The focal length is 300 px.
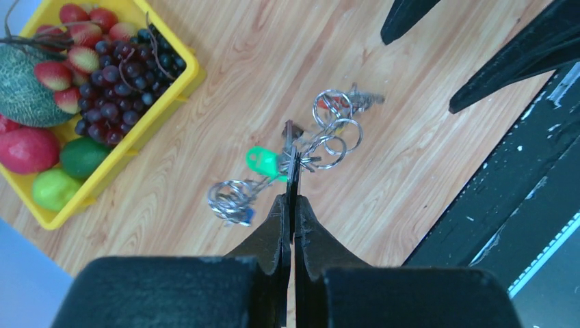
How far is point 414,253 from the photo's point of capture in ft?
1.34

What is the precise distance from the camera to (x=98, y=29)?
41.7cm

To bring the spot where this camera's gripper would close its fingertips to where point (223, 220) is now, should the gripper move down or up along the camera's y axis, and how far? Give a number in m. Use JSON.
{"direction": "down", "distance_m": 0.067}

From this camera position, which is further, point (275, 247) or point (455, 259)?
point (455, 259)

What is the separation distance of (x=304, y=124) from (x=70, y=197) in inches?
15.42

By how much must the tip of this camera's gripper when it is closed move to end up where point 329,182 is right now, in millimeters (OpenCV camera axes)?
(50, 5, 275)

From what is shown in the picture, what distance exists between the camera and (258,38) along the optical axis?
427 mm

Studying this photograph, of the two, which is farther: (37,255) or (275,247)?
(37,255)

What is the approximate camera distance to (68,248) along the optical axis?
0.54m

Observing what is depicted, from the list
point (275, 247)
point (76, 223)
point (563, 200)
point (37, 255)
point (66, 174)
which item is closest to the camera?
point (275, 247)

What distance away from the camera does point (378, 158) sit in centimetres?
40.6

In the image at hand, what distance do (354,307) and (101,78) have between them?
450 mm

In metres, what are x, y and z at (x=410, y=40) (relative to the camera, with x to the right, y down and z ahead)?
(0.151, -0.165, 0.383)

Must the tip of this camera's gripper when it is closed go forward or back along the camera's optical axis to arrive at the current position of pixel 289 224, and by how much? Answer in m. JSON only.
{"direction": "back", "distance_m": 0.043}

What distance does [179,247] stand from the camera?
0.49 m

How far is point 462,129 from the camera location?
1.246ft

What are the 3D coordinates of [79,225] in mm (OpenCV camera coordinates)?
(-392, 108, 532)

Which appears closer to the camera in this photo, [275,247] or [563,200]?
[275,247]

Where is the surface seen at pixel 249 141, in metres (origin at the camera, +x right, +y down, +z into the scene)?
(-0.068, -0.038, 0.444)

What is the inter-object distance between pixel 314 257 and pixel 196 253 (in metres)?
0.46

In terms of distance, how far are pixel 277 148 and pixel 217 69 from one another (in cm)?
15.1

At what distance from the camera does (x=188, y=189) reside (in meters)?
0.48

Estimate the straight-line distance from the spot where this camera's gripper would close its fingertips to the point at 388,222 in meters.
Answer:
0.30

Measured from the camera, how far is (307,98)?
42.0 cm

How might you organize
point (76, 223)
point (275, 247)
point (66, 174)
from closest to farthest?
point (275, 247), point (66, 174), point (76, 223)

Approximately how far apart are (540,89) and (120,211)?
647 mm

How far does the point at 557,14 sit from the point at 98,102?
45.8 centimetres
